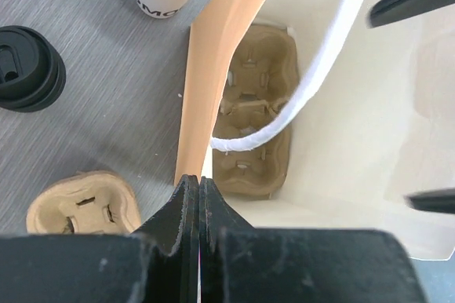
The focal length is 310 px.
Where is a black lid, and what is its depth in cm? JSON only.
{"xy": [16, 71], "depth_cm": 30.8}
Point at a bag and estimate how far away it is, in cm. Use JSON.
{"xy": [373, 136], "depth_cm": 24.8}
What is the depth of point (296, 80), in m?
0.352
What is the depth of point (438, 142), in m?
0.199
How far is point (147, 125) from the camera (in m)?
0.386
